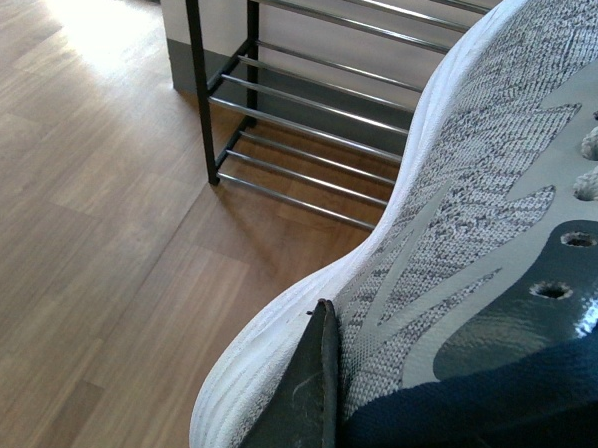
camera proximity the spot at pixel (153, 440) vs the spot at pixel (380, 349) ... The spot at pixel (380, 349).
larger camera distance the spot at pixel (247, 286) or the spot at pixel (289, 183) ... The spot at pixel (289, 183).
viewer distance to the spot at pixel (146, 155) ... 29.8 inches.
